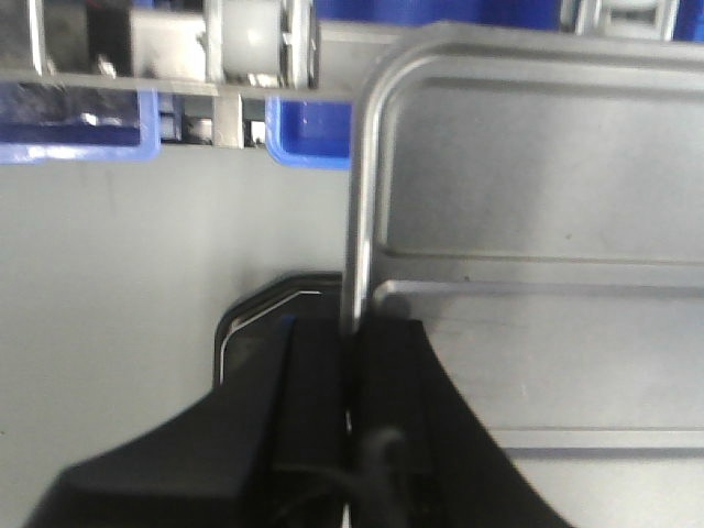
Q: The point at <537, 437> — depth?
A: 14.9 centimetres
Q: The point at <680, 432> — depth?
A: 15.3 centimetres
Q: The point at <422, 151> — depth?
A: 12.4 centimetres
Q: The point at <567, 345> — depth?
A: 14.6 centimetres
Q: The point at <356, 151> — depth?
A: 11.8 centimetres
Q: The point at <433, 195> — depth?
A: 12.8 centimetres
